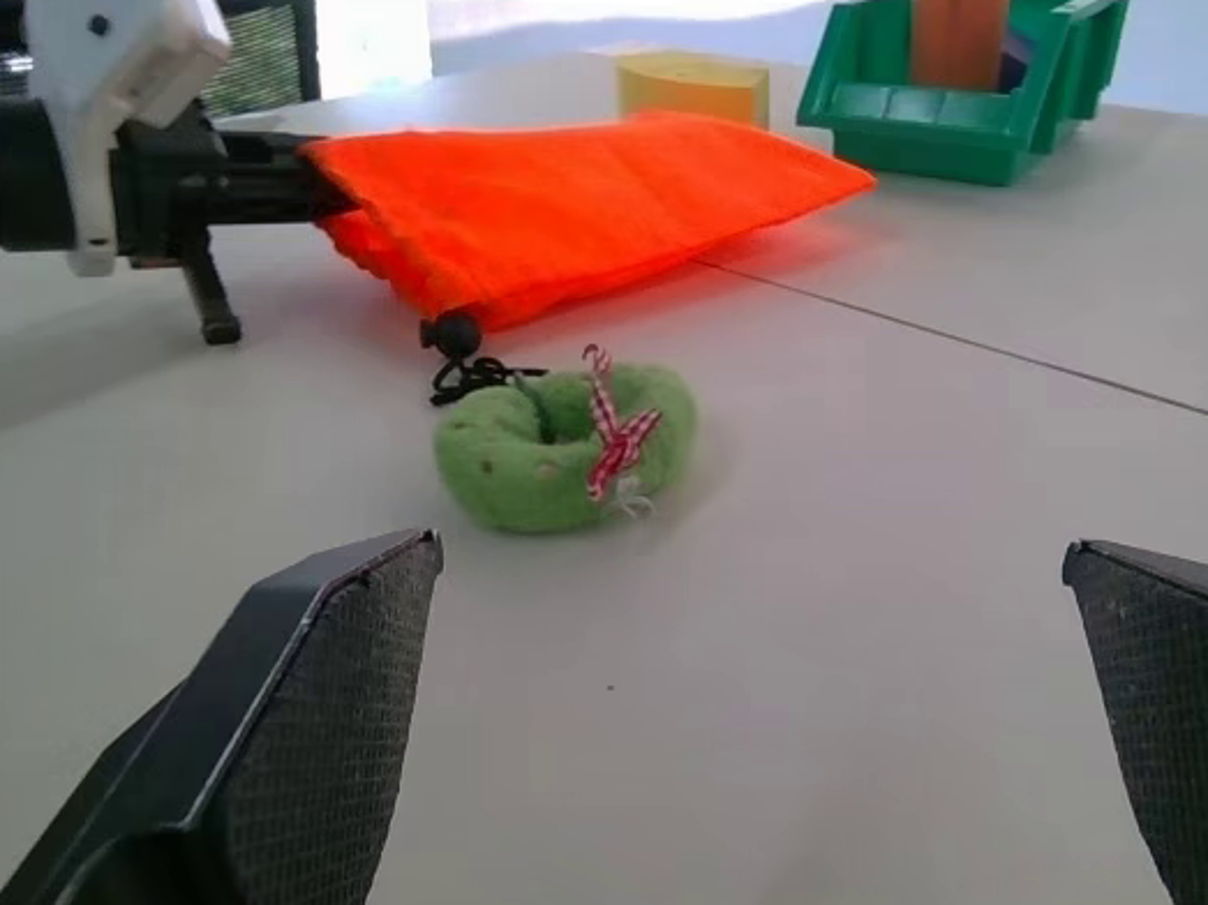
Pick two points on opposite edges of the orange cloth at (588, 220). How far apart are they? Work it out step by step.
Physical span ~ 20.8 cm
Opposite edges: (333, 239), (835, 202)
Span in pixels = sqrt((835 - 333)**2 + (239 - 202)**2) = 503 px
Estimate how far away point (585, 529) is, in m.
0.232
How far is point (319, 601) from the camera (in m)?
0.073
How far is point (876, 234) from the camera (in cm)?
41.9
